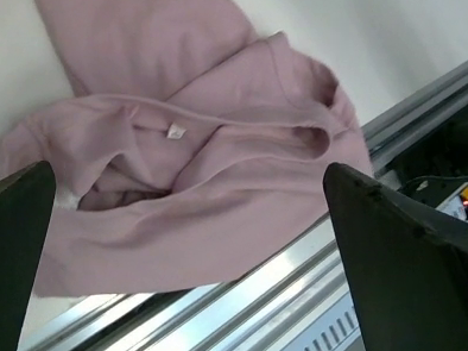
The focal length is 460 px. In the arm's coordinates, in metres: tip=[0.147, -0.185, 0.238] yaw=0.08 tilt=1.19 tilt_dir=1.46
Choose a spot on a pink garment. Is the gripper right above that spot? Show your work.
Pink garment: pixel (197, 137)
Spot straight below the gripper: (73, 215)
Gap right in the image ≈ 0.098 m
Gap up in the image ≈ 0.066 m
Image right, in the arm's axes = (cos(yaw), sin(yaw)) = (cos(0.08), sin(0.08)) = (0.997, 0.080)
Image up, in the arm's axes = (-sin(yaw), cos(yaw)) = (-0.080, 0.997)
Move = gap right × image right + gap up × image up = 0.098 × (0.997, 0.080) + 0.066 × (-0.080, 0.997) = (0.092, 0.074) m
Target = tip + move = (0.147, -0.185) + (0.092, 0.074) = (0.239, -0.111) m
Length of the move = √(0.092² + 0.074²) = 0.118 m
Lined up (within 0.02 m)? 0.118 ≥ 0.02, so no
